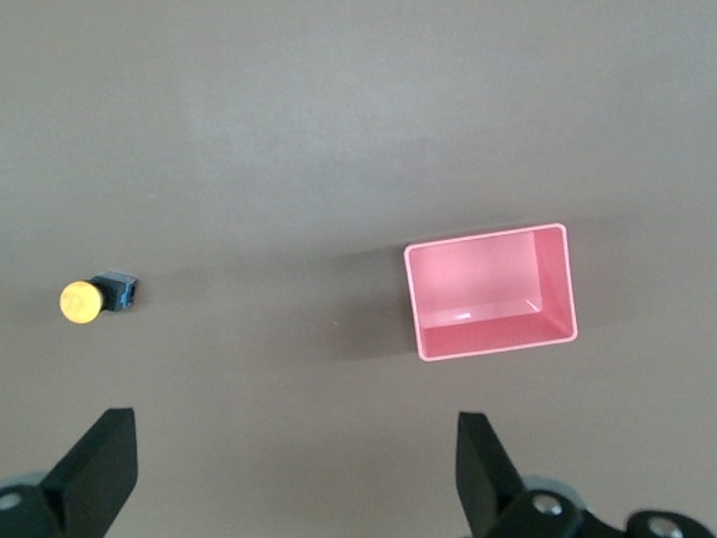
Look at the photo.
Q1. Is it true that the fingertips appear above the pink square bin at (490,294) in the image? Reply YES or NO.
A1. NO

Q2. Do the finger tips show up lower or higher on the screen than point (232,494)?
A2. Higher

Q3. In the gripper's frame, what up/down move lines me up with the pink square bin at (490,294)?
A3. Down: 5.5 centimeters

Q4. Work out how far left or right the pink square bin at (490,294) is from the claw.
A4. Right: 17.0 centimeters

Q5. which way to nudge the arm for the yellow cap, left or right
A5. Left

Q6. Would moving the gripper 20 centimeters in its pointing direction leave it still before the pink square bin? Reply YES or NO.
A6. YES

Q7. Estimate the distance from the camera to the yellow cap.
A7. 49.9 centimeters

